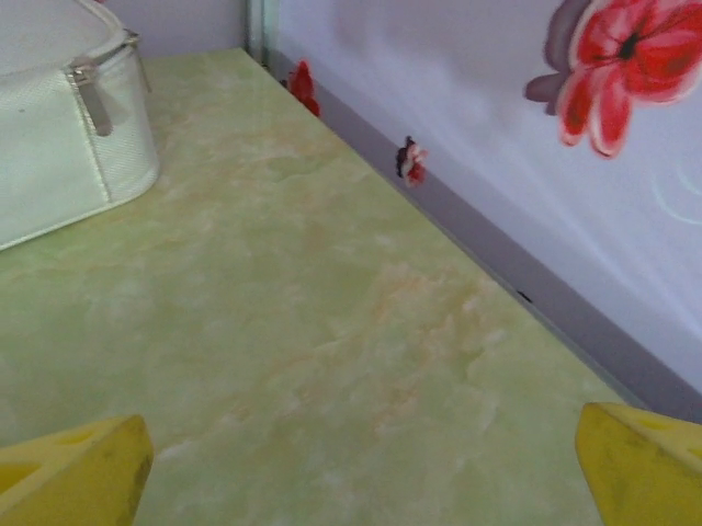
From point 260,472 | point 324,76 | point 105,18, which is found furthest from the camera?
point 324,76

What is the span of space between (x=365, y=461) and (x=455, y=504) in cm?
4.3

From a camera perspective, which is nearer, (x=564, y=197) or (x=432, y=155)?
(x=564, y=197)

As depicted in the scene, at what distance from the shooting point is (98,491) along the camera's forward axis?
0.254ft

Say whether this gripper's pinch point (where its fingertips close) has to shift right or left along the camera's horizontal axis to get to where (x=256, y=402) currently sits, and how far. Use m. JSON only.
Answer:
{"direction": "left", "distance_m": 0.048}

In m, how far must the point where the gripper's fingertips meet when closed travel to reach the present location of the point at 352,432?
0.116

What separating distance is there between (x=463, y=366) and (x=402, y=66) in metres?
0.252

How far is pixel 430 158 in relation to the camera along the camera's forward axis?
0.368m

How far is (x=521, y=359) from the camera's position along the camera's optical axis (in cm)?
24.4

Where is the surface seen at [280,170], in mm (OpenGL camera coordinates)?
(-56, 71, -325)

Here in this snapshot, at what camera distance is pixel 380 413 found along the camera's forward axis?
0.209 m

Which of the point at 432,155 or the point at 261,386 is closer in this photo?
the point at 261,386

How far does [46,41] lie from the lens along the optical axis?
0.687 ft

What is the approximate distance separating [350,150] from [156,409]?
24.7cm

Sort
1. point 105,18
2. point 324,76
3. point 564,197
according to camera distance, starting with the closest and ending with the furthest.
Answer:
point 105,18, point 564,197, point 324,76

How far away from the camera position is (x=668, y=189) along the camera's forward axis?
0.770ft

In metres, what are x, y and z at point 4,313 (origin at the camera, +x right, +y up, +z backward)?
(-0.174, -0.025, -0.211)

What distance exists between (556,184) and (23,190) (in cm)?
31.4

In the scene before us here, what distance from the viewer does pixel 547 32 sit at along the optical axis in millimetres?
254

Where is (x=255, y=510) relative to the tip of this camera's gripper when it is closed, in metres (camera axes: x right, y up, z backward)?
(-0.042, -0.064, -0.079)

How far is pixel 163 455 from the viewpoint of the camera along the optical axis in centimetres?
18.0

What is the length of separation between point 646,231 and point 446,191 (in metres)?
0.154

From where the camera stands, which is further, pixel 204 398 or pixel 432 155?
pixel 432 155

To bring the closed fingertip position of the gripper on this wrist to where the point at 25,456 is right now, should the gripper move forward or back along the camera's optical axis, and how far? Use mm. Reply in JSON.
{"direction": "back", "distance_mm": 20}

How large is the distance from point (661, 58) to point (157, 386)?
0.298 metres

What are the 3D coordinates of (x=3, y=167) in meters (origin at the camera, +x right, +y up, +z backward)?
(-0.169, 0.047, -0.203)

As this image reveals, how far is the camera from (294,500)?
0.177 metres
